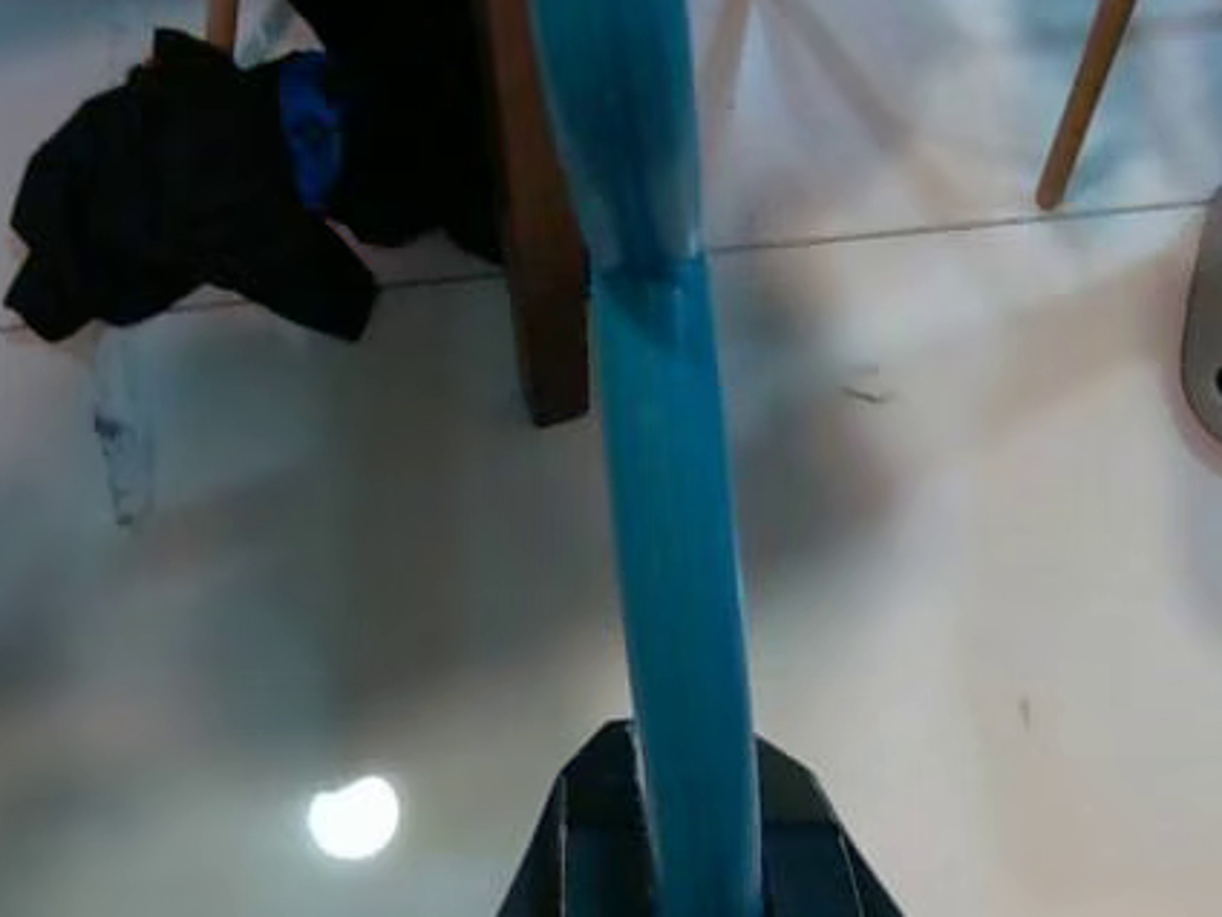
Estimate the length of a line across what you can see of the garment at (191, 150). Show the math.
Physical size ≈ 21.0 cm
Endpoints: (191, 38), (191, 289)
Size in the image = 289 - 38 = 251 px
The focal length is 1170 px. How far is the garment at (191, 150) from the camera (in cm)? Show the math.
Depth = focal length * physical size / size in the image = 1170 * 21.0 / 251 = 97.9 cm
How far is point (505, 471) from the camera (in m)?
0.871
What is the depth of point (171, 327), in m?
0.911
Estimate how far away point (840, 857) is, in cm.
8.4
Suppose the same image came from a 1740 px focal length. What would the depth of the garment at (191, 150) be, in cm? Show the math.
Depth = focal length * physical size / size in the image = 1740 * 21.0 / 251 = 145.6 cm
